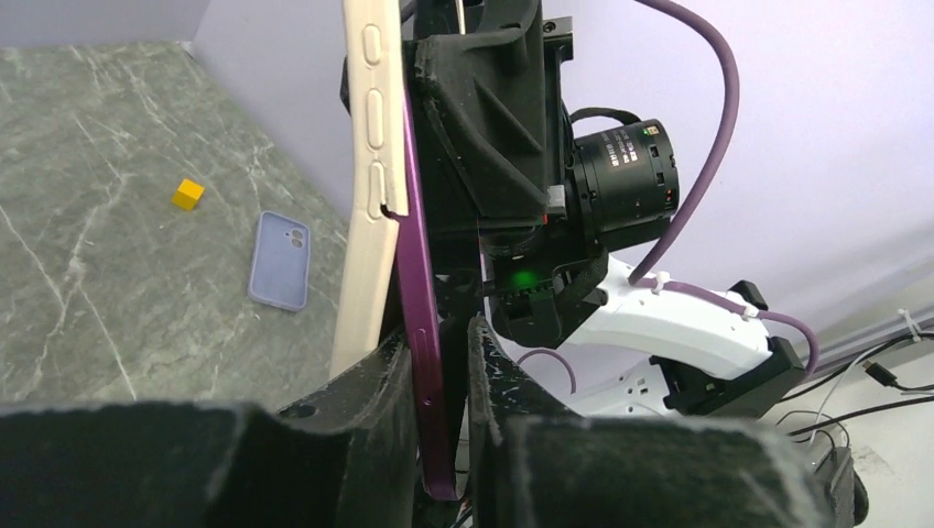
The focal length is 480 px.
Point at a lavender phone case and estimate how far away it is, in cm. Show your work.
Pixel: (277, 288)
Edges: (253, 257), (309, 265)
Apparent size = √((309 - 253)² + (265 - 257)²) = 57 px
True size ≈ 7.7 cm
Depth = focal length × true size / apparent size = 480 × 7.7 / 57 = 64.8 cm
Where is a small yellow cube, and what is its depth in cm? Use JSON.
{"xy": [189, 191], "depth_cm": 58.8}
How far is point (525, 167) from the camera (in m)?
0.165
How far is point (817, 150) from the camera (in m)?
0.618
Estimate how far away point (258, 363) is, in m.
0.554
